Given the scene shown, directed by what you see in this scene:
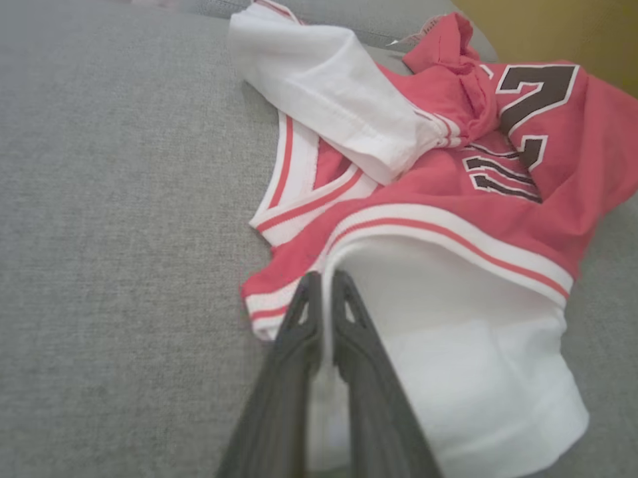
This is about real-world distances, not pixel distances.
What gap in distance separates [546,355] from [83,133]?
8.94 inches

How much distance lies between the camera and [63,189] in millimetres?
133

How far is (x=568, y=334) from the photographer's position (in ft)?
0.477

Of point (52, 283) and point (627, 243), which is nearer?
point (52, 283)

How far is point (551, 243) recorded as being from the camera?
0.482 feet

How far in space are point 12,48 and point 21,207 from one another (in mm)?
141

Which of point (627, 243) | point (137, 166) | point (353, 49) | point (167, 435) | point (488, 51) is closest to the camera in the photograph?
point (167, 435)

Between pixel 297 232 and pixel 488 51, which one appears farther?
pixel 488 51

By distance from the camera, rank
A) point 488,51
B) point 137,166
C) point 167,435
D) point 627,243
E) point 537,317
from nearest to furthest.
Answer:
1. point 167,435
2. point 537,317
3. point 137,166
4. point 627,243
5. point 488,51

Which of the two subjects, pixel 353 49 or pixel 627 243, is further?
pixel 627 243

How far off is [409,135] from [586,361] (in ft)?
0.447

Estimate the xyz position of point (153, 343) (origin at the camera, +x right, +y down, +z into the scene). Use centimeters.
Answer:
(-5.5, 3.5, 10.6)

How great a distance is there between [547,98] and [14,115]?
0.941ft

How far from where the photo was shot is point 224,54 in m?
0.236

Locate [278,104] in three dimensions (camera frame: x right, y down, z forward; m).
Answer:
(-0.023, -0.076, 0.187)

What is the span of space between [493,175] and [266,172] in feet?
0.430

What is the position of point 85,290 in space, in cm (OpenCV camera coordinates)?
(-8.1, 1.8, 11.1)

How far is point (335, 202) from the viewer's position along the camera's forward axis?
5.80 inches

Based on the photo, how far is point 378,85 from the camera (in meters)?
0.175

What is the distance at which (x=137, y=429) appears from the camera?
92 mm

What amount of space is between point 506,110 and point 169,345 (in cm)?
22.7

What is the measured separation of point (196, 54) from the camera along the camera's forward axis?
0.744 feet

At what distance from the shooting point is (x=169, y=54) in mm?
220
